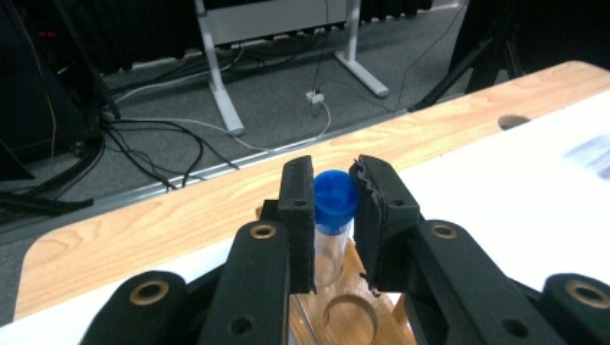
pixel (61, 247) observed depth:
28.1 cm.
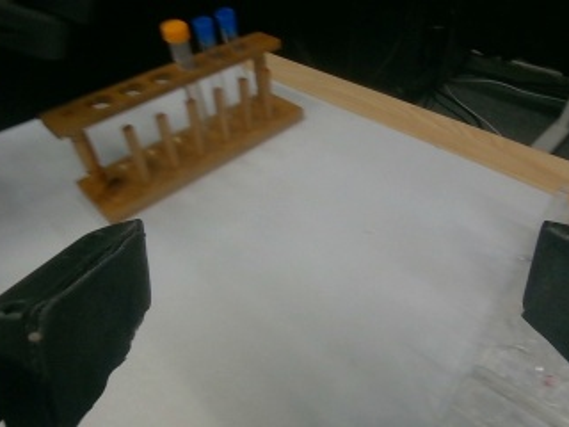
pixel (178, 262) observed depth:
30.9 cm.
